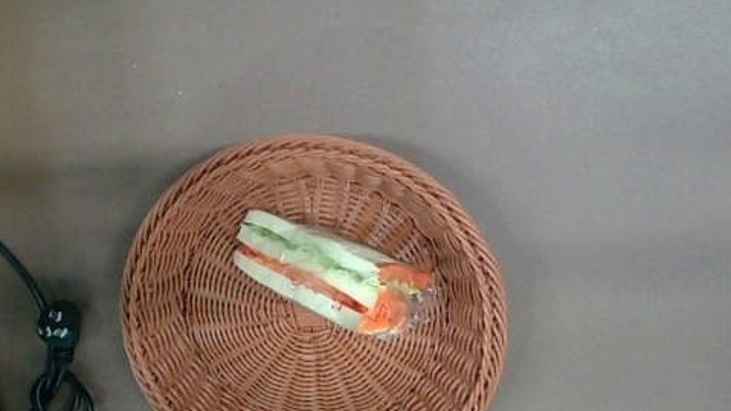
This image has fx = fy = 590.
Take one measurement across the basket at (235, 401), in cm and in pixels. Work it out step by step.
True size ≈ 29.0 cm
Edge pixels: (121, 316), (505, 316)
Size in pixels = 505 - 121 = 384 px
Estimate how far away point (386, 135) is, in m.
0.468
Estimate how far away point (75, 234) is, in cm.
52.1
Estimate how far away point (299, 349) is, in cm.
49.0
